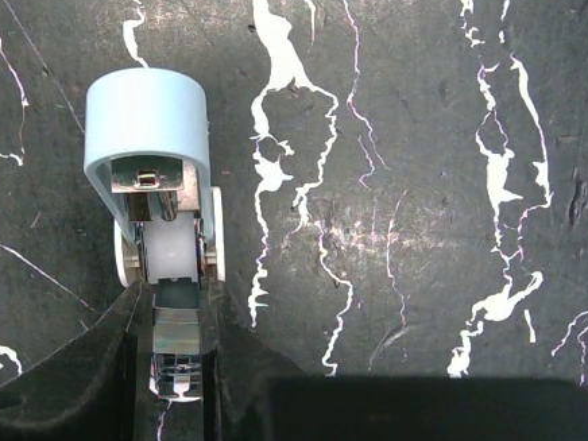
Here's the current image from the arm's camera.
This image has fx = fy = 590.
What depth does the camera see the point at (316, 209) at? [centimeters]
Somewhere near 17.2 cm.

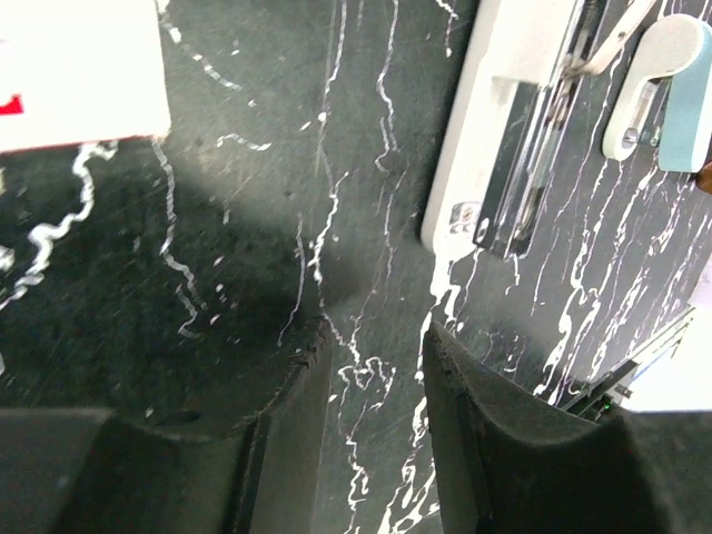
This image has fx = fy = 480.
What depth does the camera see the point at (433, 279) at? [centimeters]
Somewhere near 18.7 cm.

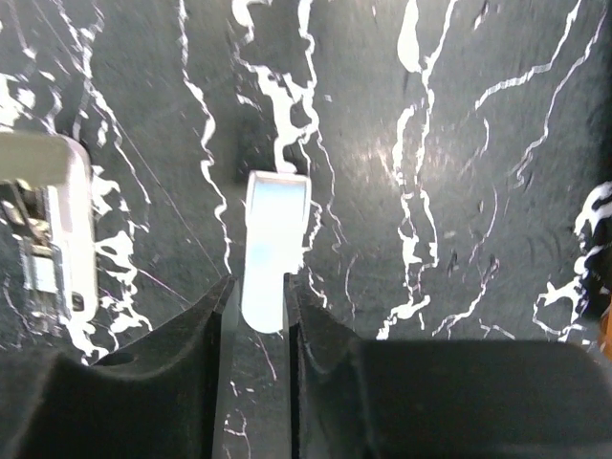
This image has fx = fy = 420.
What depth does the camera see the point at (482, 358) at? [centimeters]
Somewhere near 3.4 cm.

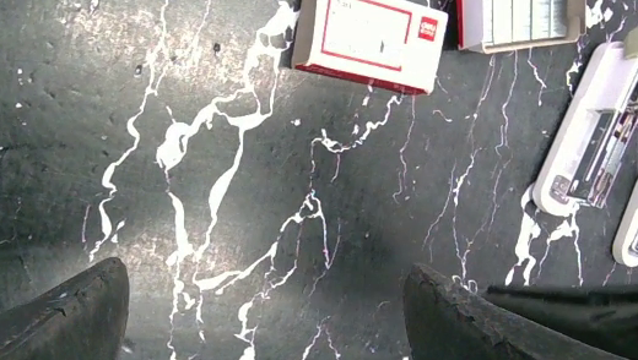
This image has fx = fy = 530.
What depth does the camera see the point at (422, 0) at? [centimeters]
Somewhere near 26.8 cm.

